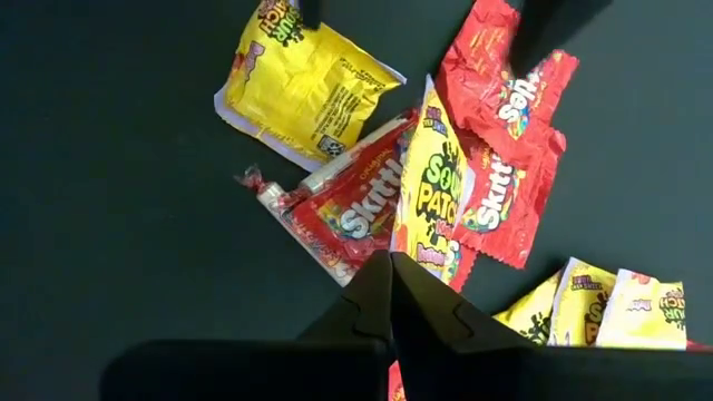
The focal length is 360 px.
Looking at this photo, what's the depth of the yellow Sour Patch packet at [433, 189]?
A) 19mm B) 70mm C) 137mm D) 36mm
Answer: C)
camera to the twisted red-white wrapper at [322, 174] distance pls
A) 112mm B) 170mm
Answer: B)
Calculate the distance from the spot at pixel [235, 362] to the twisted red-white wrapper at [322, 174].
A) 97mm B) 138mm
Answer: B)
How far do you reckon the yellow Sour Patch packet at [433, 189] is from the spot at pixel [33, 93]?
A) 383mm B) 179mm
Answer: B)
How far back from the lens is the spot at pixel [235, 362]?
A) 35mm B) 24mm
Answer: A)
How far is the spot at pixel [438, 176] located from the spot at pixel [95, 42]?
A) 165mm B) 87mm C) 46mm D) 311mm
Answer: A)
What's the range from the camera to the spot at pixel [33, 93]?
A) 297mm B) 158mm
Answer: B)
